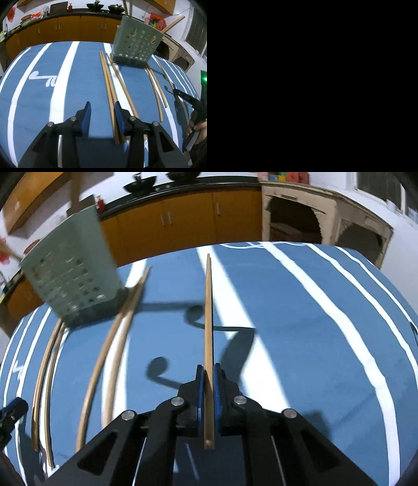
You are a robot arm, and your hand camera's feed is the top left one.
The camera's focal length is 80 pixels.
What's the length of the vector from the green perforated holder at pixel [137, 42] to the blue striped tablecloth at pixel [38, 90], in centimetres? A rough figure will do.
My estimate is 27 cm.
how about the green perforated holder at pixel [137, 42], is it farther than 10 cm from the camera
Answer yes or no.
Yes.
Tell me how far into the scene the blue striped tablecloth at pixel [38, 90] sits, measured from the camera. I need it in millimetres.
The camera is 134 mm from the blue striped tablecloth at pixel [38, 90].
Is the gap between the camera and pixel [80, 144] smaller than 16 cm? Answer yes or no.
Yes.
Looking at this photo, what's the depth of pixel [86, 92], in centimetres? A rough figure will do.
16 cm or so.
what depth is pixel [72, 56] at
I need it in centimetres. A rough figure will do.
Roughly 22 cm.
